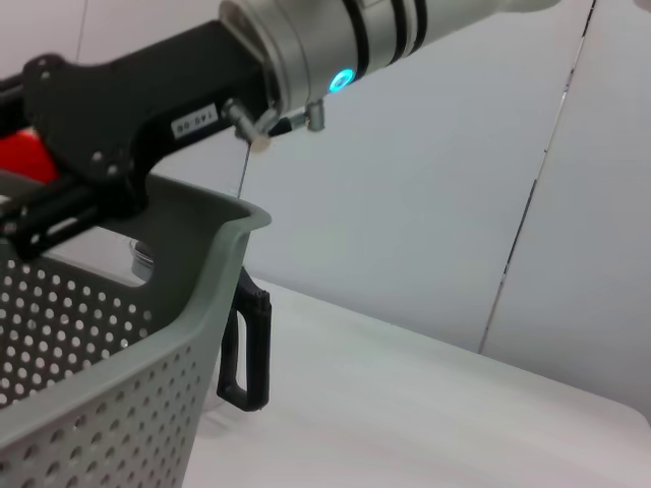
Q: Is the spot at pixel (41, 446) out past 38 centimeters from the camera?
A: Nope
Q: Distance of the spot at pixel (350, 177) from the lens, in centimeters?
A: 84.4 centimeters
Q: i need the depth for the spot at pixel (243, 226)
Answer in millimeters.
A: 251 millimeters
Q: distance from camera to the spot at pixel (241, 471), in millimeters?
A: 426 millimeters
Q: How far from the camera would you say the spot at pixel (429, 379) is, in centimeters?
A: 67.9 centimeters
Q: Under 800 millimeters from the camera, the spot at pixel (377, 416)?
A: Yep
